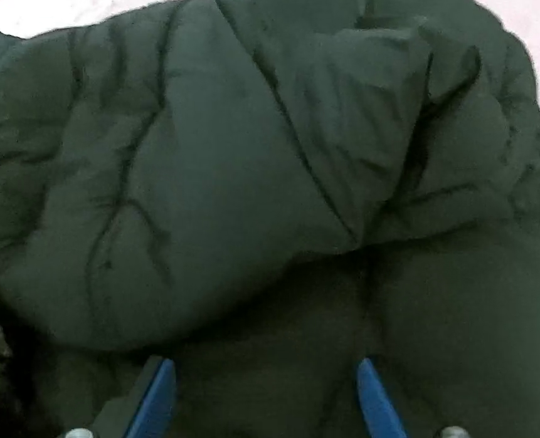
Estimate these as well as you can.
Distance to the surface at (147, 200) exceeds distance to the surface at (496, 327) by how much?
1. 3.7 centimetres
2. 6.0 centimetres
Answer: 1
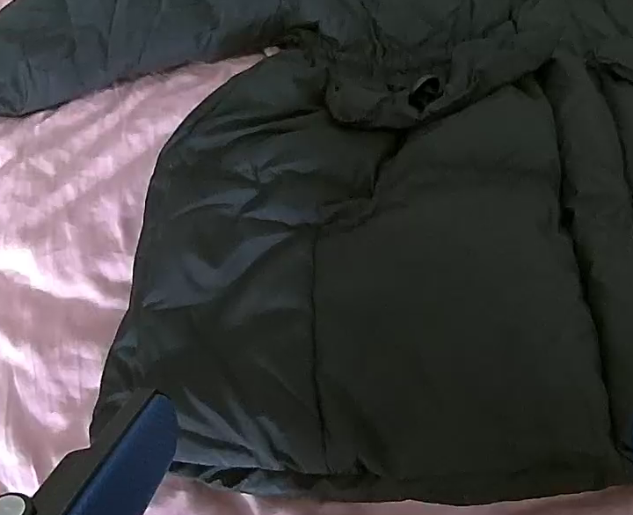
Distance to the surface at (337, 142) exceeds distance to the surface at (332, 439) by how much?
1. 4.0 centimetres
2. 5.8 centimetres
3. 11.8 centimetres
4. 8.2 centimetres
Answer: 4
